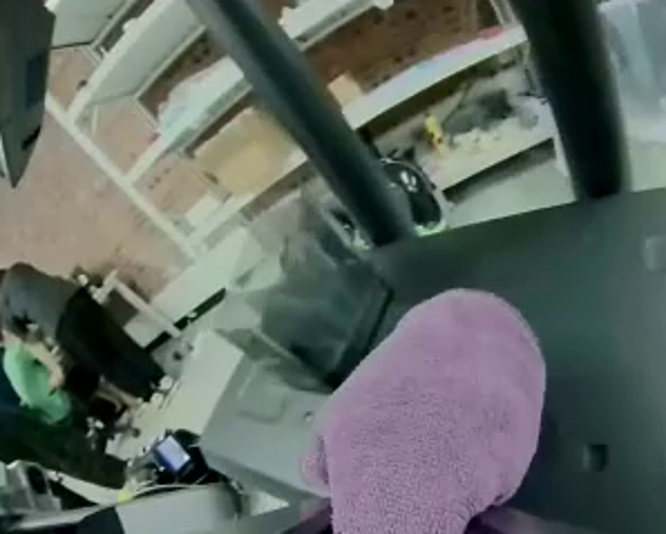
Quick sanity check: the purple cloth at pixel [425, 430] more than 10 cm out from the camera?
no
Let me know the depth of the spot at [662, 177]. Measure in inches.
The depth is 21.8 in.
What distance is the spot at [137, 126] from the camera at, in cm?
Looks like 207.5 cm.
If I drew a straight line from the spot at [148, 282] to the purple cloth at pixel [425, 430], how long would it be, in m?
Somewhere around 3.142 m.
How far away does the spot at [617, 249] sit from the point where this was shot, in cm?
The spot at [617, 249] sits about 16.0 cm away.
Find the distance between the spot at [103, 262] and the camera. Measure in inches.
Maybe 106.0 in.
